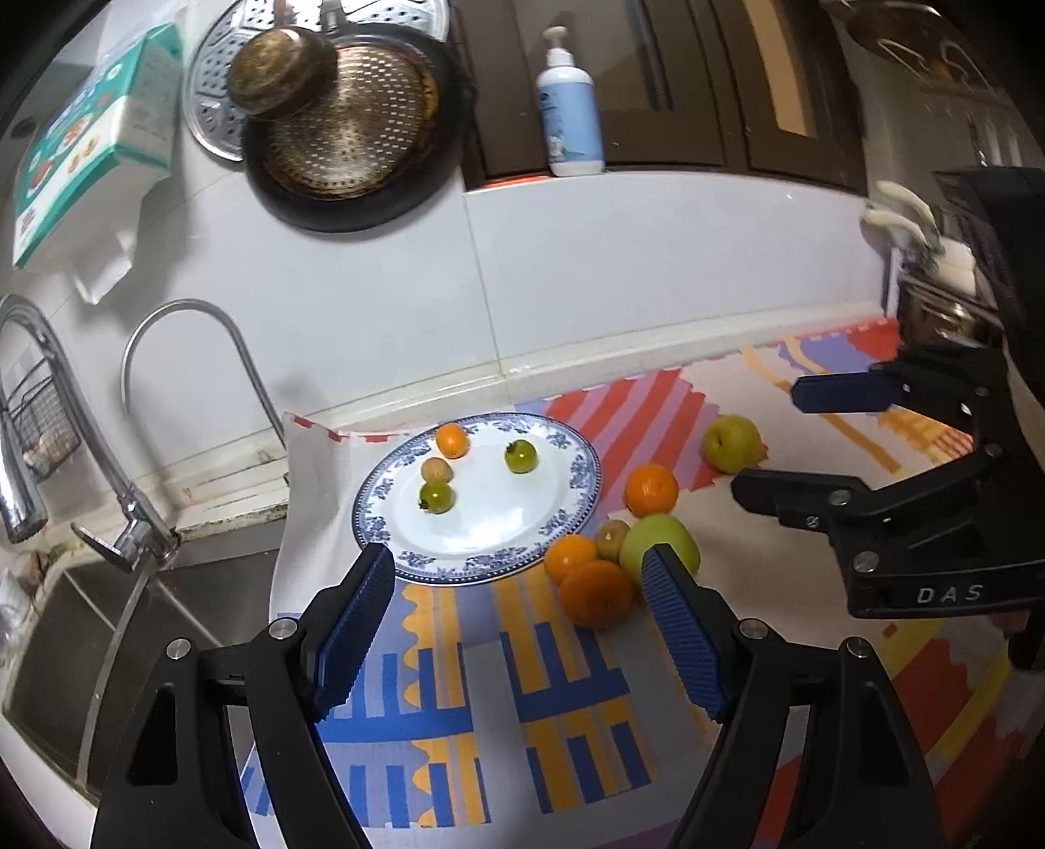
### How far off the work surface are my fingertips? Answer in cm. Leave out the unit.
12.0

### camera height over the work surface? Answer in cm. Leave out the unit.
22.0

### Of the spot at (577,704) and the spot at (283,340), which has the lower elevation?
spot at (577,704)

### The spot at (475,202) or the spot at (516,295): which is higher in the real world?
spot at (475,202)

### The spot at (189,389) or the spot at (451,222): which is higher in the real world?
spot at (451,222)

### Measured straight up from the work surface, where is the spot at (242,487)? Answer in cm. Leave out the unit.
0.0

